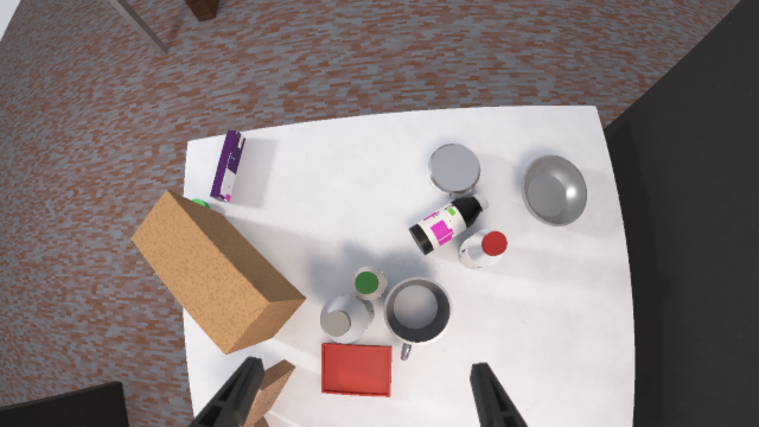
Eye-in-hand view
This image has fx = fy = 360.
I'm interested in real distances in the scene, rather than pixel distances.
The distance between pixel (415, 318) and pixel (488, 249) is 0.189m.
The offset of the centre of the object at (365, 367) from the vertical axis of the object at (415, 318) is 0.137m.
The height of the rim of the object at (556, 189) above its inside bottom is 0.037m.
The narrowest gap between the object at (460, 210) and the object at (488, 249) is 0.014m.
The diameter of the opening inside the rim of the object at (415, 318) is 0.084m.
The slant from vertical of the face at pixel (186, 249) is 90°.
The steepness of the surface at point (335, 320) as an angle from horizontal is 0°.
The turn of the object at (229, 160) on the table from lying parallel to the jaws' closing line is 81°.
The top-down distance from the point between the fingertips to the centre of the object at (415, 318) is 0.035m.
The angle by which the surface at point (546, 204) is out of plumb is 90°.
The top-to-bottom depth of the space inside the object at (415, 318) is 0.092m.
